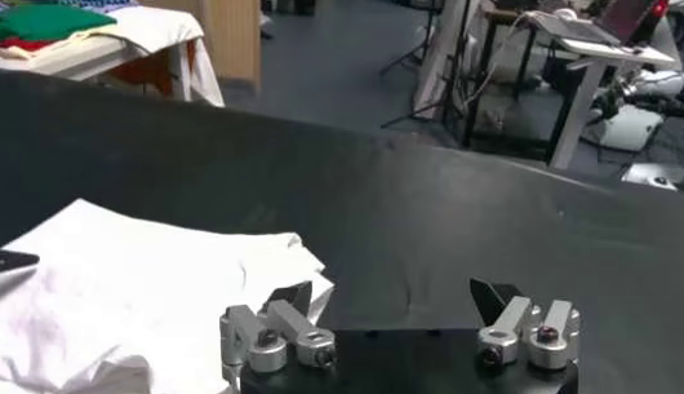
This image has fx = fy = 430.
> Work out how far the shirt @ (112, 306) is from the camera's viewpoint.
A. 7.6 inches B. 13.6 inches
B
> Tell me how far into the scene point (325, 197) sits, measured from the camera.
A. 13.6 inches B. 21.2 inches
B
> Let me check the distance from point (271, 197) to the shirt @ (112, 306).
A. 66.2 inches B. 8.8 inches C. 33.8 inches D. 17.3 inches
B
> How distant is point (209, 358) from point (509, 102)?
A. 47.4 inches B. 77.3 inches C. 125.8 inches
C
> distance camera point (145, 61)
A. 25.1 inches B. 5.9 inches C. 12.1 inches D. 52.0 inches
D
